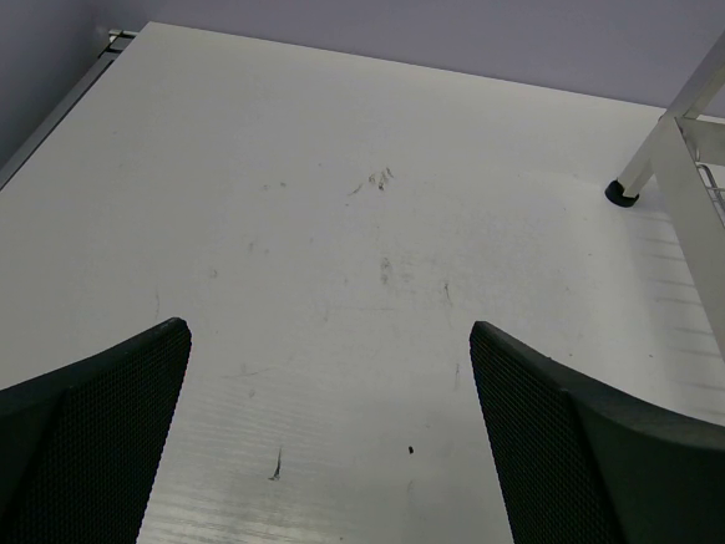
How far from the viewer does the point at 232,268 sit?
0.294 m

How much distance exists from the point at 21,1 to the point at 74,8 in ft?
0.222

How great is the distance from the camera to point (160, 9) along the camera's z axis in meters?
0.458

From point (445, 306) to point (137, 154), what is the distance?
0.244 metres

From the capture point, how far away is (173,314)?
270 millimetres

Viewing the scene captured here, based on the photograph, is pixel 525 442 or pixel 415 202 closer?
pixel 525 442

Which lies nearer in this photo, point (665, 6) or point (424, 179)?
point (424, 179)

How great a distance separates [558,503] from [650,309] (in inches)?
10.42

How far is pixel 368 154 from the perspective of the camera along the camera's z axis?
37.4cm

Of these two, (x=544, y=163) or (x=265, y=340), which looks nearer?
(x=265, y=340)

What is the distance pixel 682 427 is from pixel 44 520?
4.05 inches

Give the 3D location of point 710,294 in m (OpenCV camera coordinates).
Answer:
(0.180, 0.012, 0.255)

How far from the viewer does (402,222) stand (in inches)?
13.15

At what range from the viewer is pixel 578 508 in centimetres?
8.3

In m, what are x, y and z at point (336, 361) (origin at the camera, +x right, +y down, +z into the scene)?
(-0.014, 0.049, 0.264)

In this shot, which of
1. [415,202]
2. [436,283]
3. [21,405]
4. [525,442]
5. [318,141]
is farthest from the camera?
[318,141]

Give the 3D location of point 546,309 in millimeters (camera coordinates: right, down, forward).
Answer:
(112, 23, 302)

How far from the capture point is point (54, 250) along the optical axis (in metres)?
0.288

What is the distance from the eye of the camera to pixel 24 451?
7.2 centimetres

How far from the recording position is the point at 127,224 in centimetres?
30.6

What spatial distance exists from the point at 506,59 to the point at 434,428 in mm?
362

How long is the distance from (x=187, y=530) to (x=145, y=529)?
0.018 meters

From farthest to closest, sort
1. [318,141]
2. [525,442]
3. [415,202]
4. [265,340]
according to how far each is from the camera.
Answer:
[318,141] > [415,202] > [265,340] > [525,442]
